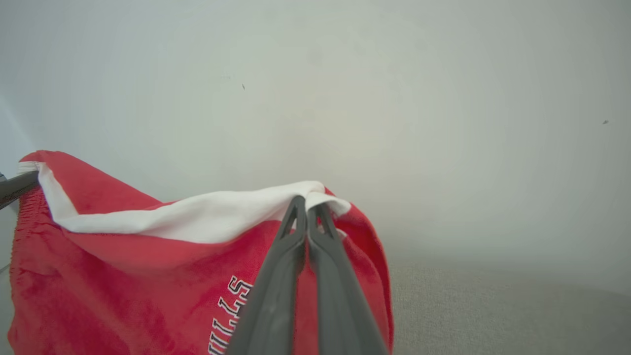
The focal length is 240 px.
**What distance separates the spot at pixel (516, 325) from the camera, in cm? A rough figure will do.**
26 centimetres

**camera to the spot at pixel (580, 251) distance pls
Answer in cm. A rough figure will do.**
39 centimetres

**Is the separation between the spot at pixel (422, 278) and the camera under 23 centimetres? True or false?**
false

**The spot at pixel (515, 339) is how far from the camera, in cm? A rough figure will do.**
25 centimetres

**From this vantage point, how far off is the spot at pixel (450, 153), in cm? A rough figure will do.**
38 centimetres

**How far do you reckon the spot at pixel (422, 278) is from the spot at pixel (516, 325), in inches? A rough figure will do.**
4 inches

